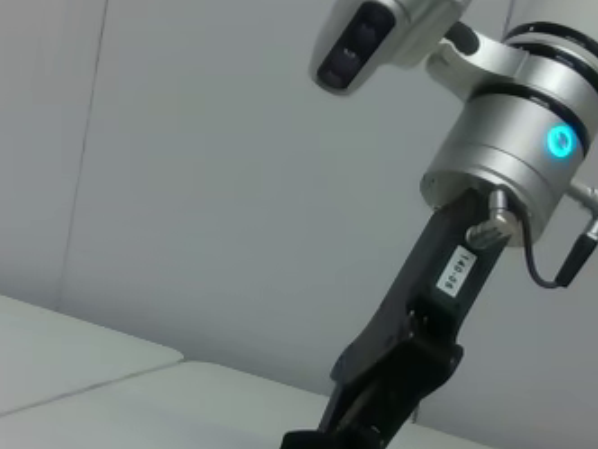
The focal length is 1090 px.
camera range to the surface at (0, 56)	1050 millimeters
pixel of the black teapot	Not found
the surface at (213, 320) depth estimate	981 millimeters
